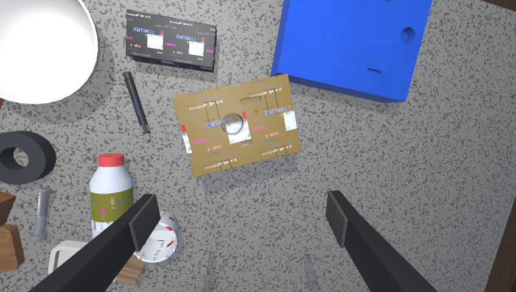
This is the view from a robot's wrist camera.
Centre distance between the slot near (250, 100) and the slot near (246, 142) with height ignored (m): 0.053
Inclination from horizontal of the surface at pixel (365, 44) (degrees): 0
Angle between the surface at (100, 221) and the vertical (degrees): 77
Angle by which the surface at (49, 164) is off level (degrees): 90
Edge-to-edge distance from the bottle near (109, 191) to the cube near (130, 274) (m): 0.051
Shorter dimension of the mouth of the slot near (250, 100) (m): 0.008
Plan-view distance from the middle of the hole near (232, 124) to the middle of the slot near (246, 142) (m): 0.029
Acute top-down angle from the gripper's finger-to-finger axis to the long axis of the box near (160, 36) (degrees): 8
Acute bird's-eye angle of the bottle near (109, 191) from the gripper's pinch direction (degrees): 85
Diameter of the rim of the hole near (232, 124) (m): 0.028
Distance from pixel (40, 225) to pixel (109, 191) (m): 0.131
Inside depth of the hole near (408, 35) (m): 0.013
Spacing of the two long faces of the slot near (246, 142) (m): 0.006
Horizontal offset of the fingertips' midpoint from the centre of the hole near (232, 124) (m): 0.039
